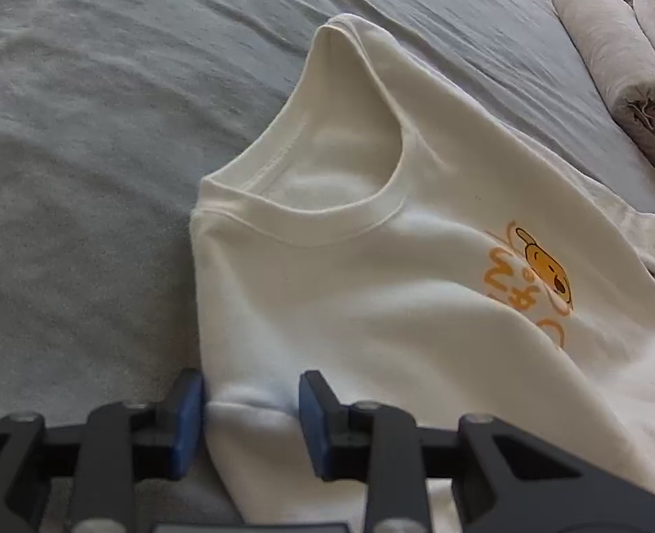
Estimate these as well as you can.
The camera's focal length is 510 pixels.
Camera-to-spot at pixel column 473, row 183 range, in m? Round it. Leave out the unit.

0.28

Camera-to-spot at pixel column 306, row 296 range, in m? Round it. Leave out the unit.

0.18

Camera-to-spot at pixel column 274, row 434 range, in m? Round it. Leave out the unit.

0.14

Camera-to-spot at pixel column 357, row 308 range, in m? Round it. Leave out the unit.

0.19

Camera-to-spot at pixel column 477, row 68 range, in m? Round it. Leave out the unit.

0.48

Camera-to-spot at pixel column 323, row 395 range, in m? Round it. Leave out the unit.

0.12

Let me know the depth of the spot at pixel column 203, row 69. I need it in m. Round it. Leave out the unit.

0.24

